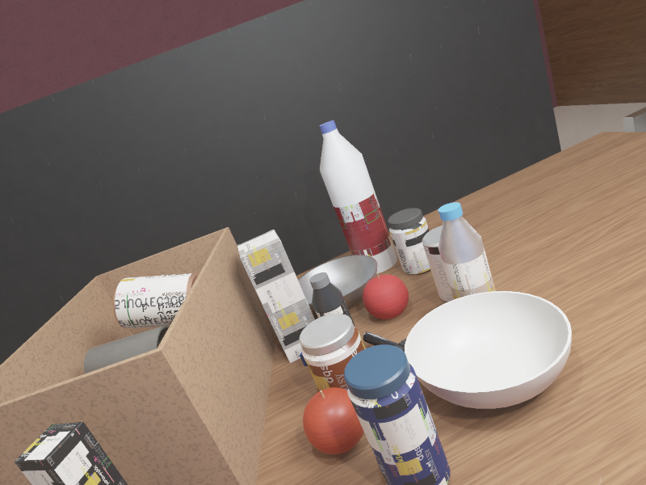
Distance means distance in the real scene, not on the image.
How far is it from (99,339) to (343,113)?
0.783 m

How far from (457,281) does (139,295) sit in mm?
443

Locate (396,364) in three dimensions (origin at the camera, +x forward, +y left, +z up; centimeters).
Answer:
(40.2, -6.5, -10.9)

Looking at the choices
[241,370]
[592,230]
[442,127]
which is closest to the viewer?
[241,370]

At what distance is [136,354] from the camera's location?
60.8cm

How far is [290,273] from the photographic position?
2.296 feet

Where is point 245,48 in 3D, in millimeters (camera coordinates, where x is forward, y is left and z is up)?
(1080, 186, 464)

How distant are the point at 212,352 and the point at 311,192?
2.374ft

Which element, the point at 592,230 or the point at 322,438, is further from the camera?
the point at 592,230

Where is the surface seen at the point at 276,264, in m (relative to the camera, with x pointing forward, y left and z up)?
(0.691, 0.071, -0.034)

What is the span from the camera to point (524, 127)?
1334 millimetres

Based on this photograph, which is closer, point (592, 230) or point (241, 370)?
point (241, 370)

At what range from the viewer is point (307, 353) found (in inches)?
22.86

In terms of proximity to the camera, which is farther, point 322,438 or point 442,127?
point 442,127

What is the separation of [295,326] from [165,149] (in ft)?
2.001

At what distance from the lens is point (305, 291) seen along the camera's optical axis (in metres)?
0.903

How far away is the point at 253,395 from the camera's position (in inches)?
24.63

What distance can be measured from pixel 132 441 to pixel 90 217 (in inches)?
29.79

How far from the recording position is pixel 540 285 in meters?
0.684

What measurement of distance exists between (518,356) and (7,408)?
56.8cm

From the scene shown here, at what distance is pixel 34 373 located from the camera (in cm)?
60.0

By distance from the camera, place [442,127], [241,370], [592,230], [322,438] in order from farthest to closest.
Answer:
[442,127]
[592,230]
[241,370]
[322,438]

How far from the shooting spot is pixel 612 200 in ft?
2.761
